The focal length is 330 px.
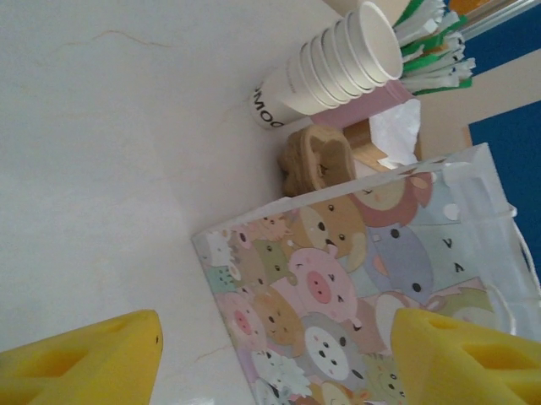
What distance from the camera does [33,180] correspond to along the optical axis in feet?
0.896

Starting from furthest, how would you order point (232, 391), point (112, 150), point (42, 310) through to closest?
point (232, 391)
point (112, 150)
point (42, 310)

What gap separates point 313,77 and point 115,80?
8.38 inches

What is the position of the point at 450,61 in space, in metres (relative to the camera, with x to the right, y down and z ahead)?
(0.241, -0.190, 0.442)

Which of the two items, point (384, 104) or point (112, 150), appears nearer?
point (112, 150)

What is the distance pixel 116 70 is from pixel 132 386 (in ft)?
1.138

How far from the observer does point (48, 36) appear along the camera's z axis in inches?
12.00

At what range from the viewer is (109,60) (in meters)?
0.341

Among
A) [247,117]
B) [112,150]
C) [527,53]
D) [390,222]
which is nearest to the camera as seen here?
[390,222]

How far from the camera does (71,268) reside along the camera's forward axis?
278mm

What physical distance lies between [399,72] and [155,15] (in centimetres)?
29.3

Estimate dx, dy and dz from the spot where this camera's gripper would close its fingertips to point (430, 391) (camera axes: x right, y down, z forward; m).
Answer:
(0.033, 0.007, -0.021)

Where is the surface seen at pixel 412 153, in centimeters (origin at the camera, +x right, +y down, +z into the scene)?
(30.5, -10.5, 71.2)

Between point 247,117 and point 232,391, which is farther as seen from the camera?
point 247,117

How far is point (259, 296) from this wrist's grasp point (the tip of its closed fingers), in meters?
0.223

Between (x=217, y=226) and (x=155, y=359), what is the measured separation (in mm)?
248

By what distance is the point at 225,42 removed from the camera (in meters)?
0.462

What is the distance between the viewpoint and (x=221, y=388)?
0.351 m

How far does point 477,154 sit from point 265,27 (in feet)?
1.355

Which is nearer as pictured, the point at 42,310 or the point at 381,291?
the point at 381,291

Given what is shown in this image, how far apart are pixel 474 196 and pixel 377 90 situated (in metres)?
0.267

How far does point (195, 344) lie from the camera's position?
34.0cm

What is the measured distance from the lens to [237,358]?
1.217 feet

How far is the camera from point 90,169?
0.306m

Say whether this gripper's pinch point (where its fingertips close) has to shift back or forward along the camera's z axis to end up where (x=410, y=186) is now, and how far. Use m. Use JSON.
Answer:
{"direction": "forward", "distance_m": 0.091}

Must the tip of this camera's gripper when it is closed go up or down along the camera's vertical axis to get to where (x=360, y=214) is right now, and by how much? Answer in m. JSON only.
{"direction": "up", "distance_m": 0.027}

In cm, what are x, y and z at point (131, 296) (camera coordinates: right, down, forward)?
(-13.0, 8.8, 30.7)
